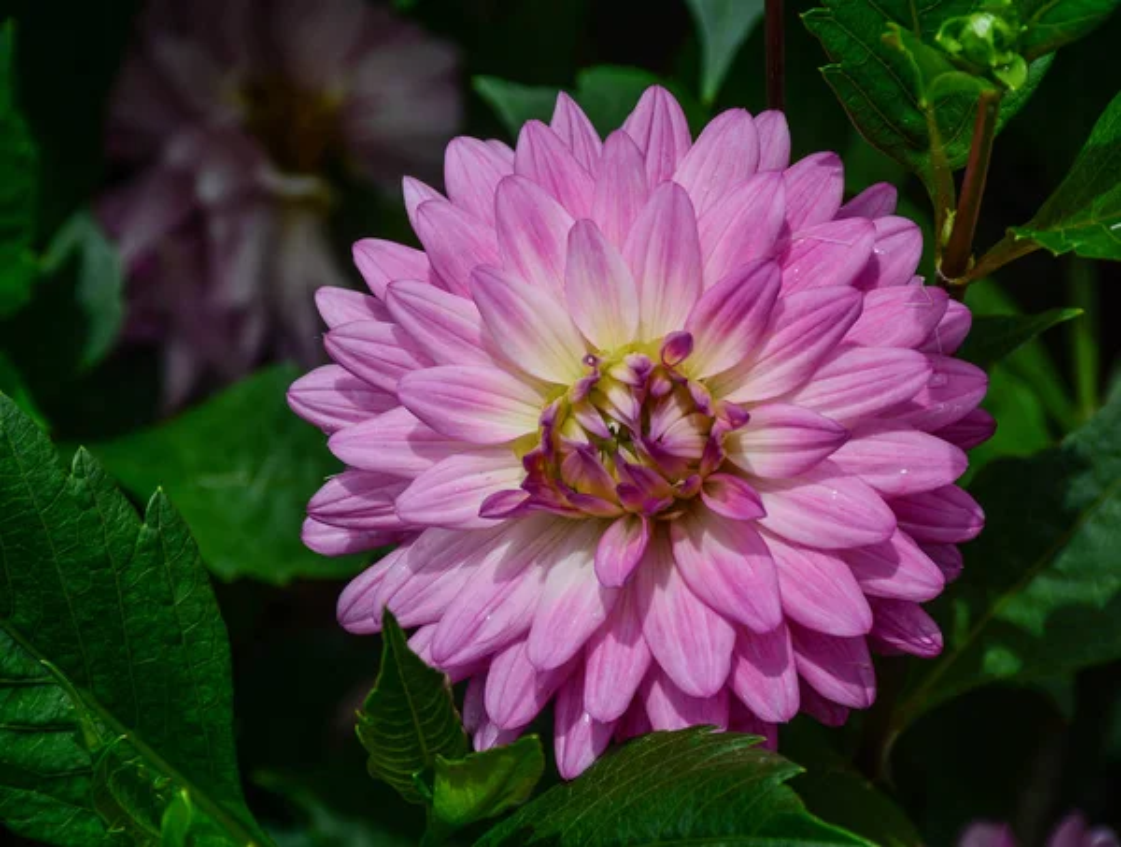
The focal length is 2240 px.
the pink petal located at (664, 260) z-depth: 0.331 meters
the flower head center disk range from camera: 0.348 meters
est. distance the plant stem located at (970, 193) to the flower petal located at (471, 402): 0.080 meters
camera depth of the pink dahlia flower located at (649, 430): 0.343 meters
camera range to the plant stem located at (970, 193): 0.330 meters
